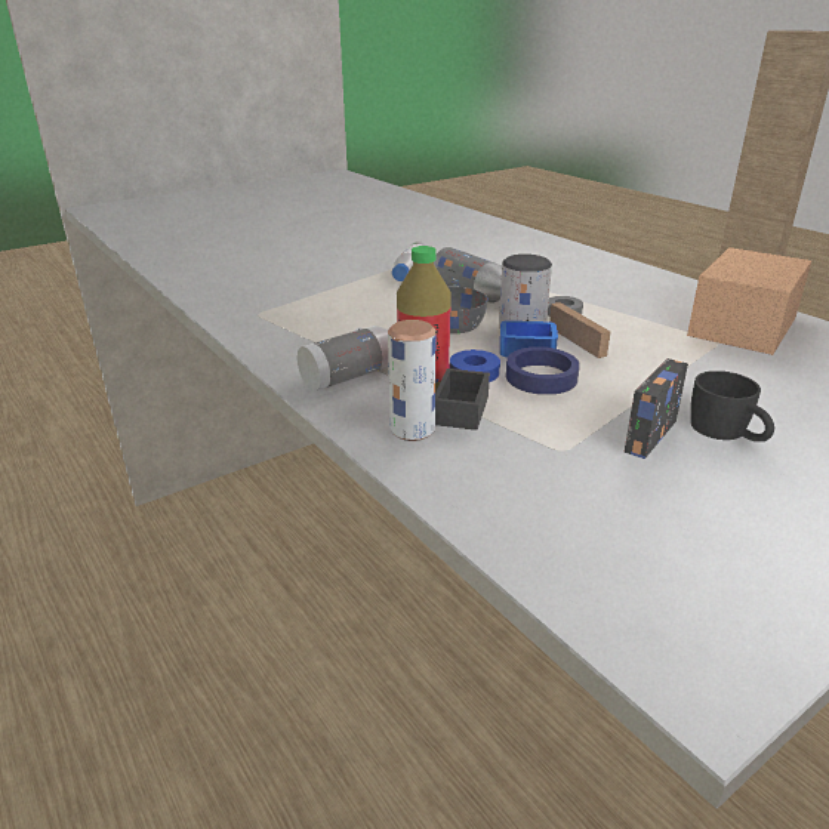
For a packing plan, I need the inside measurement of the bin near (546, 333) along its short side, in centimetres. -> 5
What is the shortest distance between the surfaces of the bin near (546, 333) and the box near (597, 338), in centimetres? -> 3
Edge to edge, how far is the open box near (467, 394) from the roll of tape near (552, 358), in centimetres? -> 4
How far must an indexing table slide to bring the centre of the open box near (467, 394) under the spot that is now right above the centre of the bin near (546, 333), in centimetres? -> 21
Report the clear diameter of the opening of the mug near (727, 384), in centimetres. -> 7
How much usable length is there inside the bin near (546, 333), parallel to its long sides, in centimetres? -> 7
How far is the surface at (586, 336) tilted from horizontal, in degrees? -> 90
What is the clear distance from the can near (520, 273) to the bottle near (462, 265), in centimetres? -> 2
